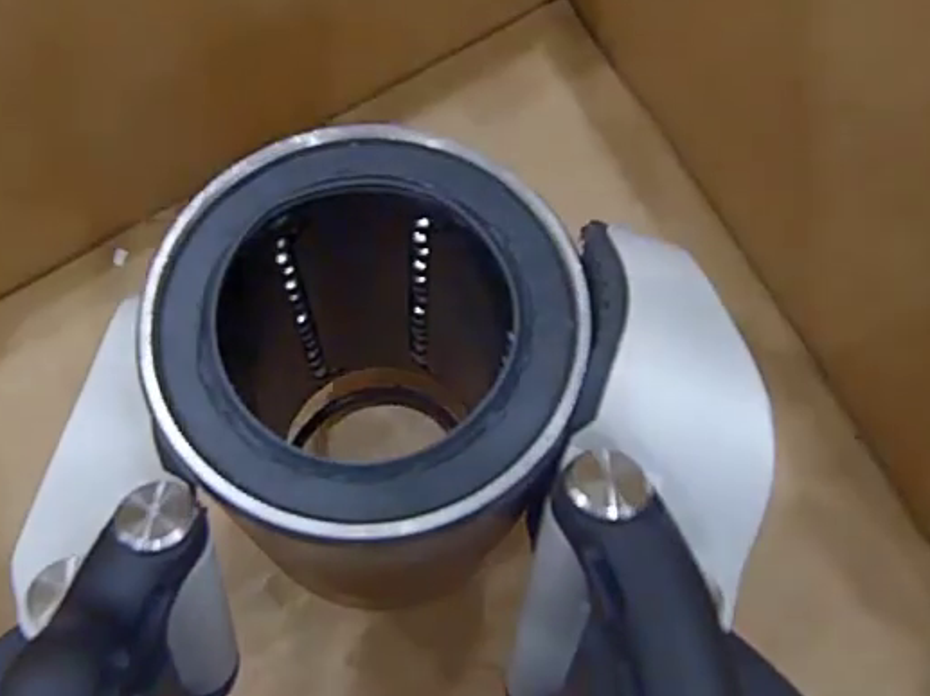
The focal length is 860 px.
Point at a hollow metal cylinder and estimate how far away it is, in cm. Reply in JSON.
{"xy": [366, 324], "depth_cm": 12.4}
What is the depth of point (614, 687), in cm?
6.9
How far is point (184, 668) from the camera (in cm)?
8.5
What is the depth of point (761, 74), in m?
0.13
